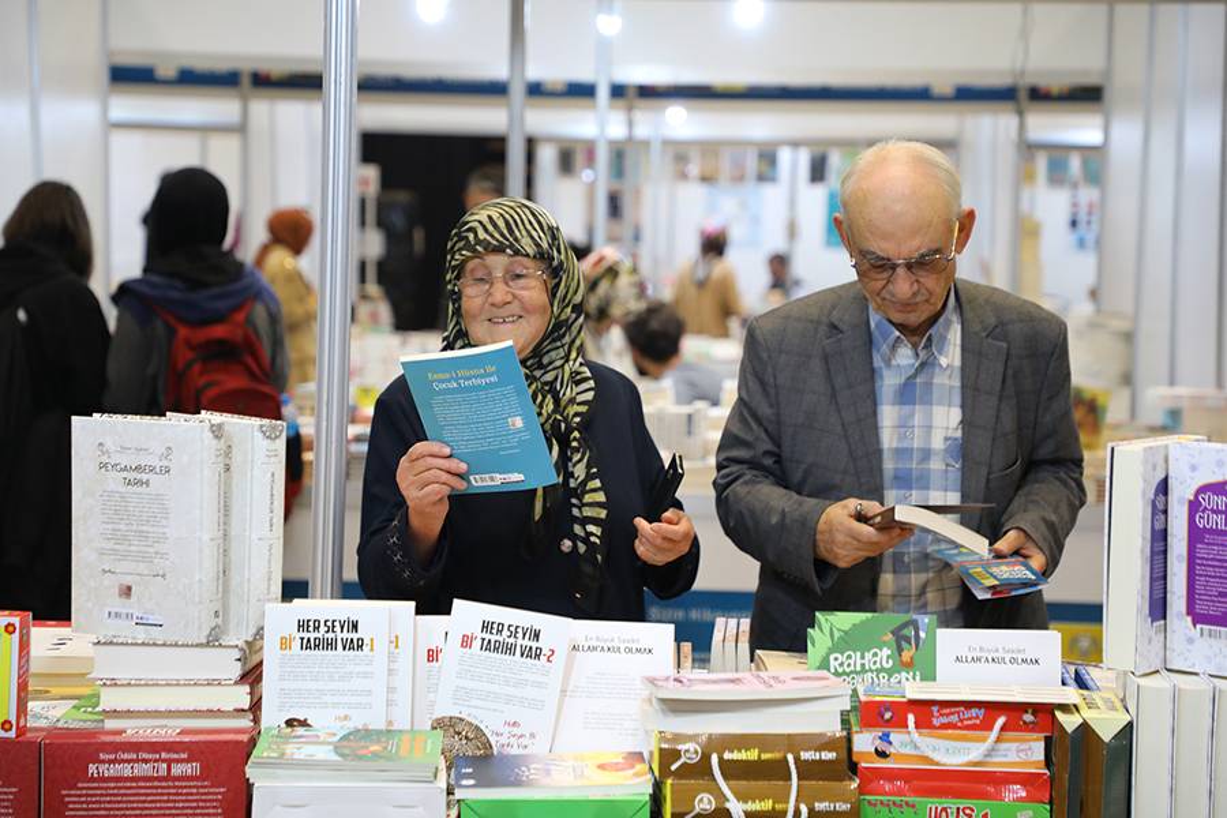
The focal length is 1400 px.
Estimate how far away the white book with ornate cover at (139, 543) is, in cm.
181.3
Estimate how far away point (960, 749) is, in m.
1.77
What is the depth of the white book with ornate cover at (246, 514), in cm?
185.7
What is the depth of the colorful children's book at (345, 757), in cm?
167.6
